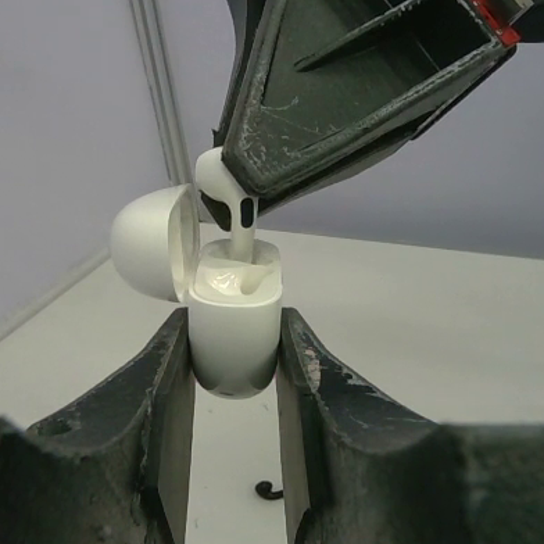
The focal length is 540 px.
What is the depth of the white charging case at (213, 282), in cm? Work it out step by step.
Physical size ≈ 4.7 cm
Opposite edges: (149, 194), (275, 366)
Size in the image = sqrt((275 - 149)^2 + (366 - 194)^2) = 213 px
Distance from the camera = focal length * physical size / size in the image = 540 * 4.7 / 213 = 11.9 cm
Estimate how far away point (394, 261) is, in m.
0.759
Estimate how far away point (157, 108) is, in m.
0.954
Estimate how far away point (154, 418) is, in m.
0.079
